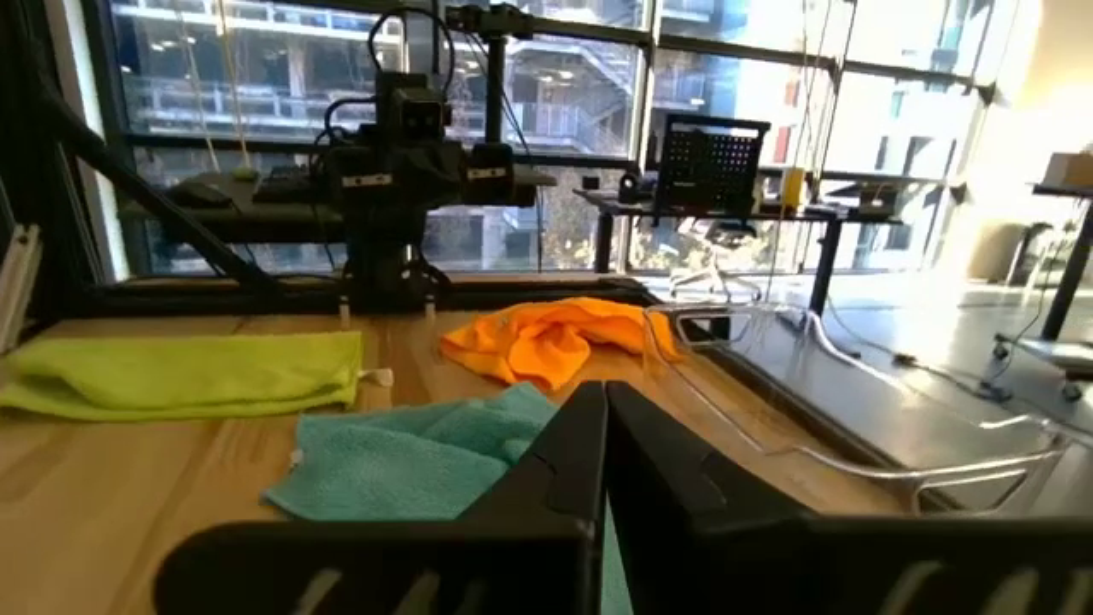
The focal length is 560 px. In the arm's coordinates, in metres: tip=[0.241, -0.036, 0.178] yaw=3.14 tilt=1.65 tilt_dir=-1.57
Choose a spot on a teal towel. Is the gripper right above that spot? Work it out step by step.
Teal towel: pixel (393, 467)
Going straight down, the gripper lands: below the image
Error right in the image ≈ -0.107 m
Error up in the image ≈ 0.251 m
Image right, in the arm's axes = (cos(yaw), sin(yaw)) = (cos(3.14), sin(3.14)) = (-1.000, 0.002)
Image up, in the arm's axes = (-sin(yaw), cos(yaw)) = (-0.002, -1.000)
Move = error right × image right + error up × image up = -0.107 × (-1.000, 0.002) + 0.251 × (-0.002, -1.000) = (0.106, -0.251) m
Goal = tip + move = (0.241, -0.036) + (0.106, -0.251) = (0.347, -0.287) m
Length of the move = √(0.106² + (-0.251)²) = 0.272 m
Lined up (within 0.02 m)? 0.272 ≥ 0.02, so no
